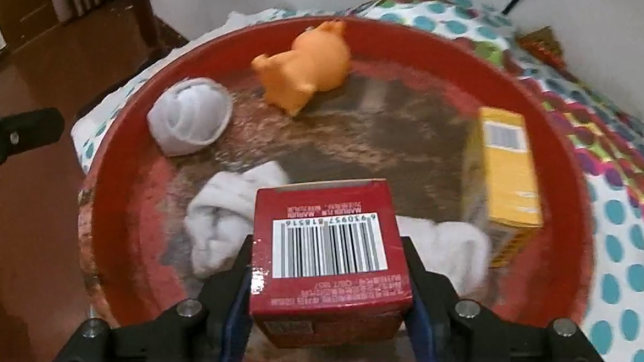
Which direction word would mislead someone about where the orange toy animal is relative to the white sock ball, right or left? left
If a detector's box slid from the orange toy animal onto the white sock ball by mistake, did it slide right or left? left
